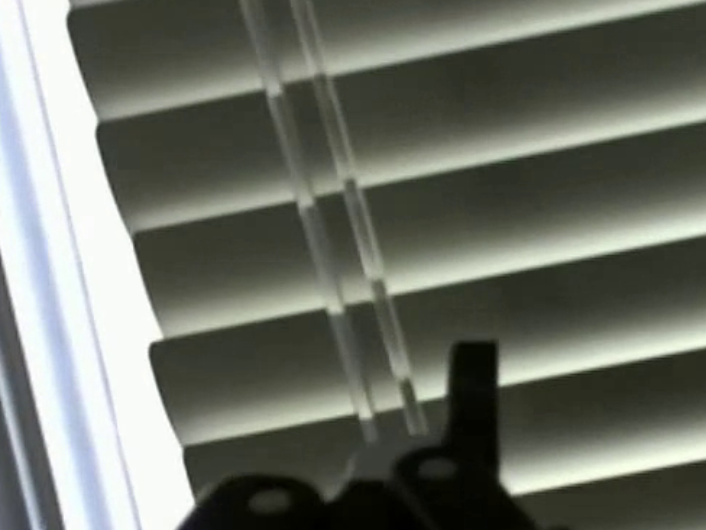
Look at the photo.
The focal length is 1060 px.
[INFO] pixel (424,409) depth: 259 mm
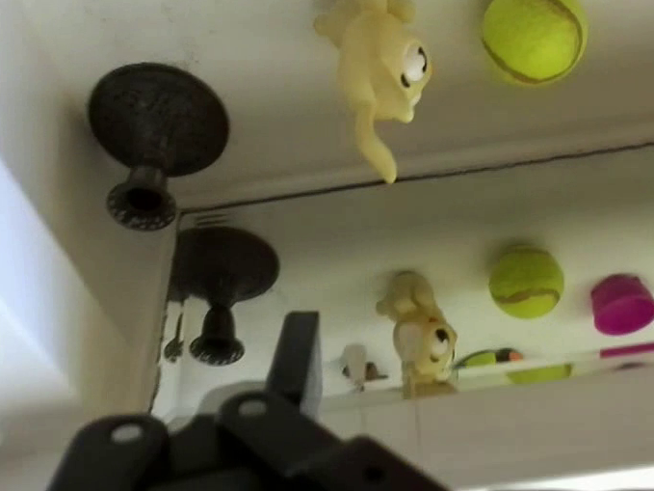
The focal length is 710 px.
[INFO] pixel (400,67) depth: 362 mm
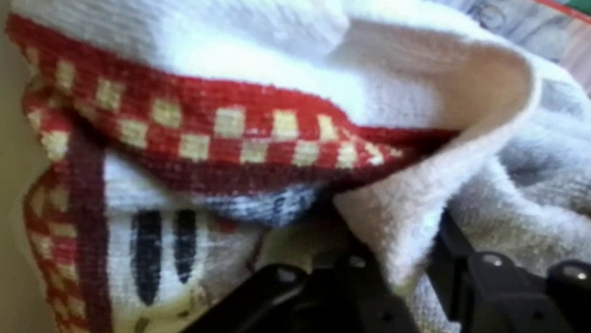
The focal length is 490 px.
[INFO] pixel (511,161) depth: 149 mm
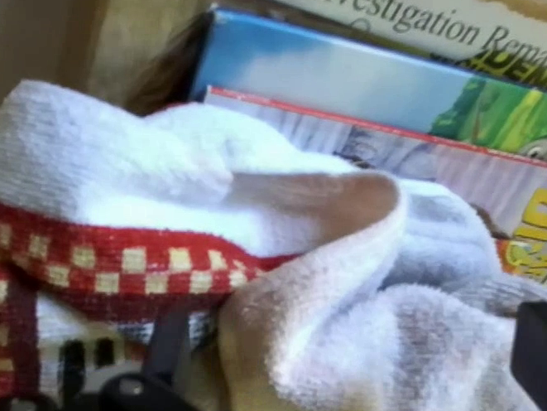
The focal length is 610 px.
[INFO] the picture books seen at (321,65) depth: 199 mm
